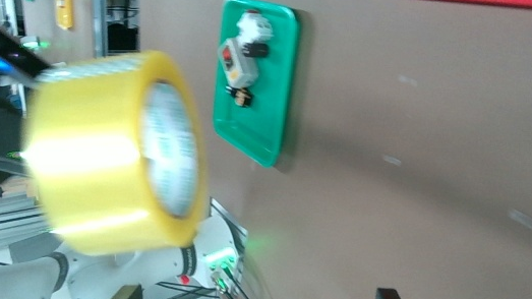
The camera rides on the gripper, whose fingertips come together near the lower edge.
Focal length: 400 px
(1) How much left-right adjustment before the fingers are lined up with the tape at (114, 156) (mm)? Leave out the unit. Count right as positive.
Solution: -63
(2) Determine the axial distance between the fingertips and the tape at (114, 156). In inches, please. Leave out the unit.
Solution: 0.4
